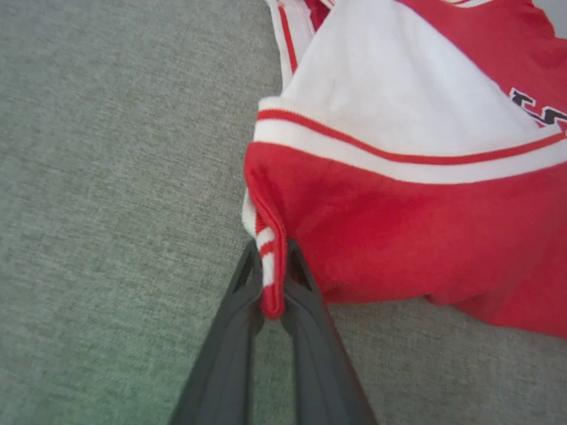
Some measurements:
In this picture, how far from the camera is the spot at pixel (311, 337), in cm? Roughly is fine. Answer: 6cm
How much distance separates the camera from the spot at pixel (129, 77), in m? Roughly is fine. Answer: 0.12m
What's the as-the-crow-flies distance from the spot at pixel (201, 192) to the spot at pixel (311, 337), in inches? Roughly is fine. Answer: 3in
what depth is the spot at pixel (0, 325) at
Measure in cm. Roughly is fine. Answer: 9cm
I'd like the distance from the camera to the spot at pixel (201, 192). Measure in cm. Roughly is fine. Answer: 11cm
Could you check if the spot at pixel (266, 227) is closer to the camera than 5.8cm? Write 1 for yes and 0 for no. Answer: 0
